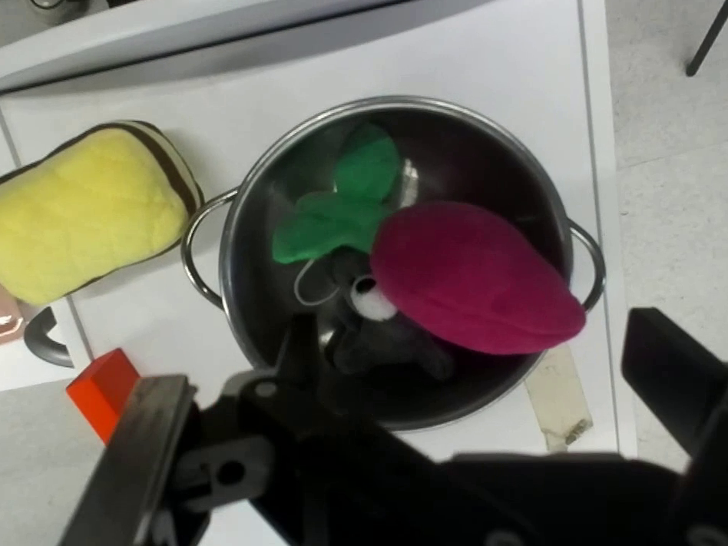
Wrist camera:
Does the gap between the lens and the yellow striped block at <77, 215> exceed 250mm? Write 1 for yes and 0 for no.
0
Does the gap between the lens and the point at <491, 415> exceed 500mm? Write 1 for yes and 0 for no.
0
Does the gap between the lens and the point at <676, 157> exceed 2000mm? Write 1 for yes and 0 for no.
0
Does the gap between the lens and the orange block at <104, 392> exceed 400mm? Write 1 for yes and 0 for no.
0
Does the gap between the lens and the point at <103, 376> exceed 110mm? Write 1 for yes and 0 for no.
1
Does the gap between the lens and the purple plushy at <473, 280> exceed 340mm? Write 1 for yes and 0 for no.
0
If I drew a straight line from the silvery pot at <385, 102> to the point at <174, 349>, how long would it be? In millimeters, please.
158
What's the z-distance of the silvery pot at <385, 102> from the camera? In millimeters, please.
178
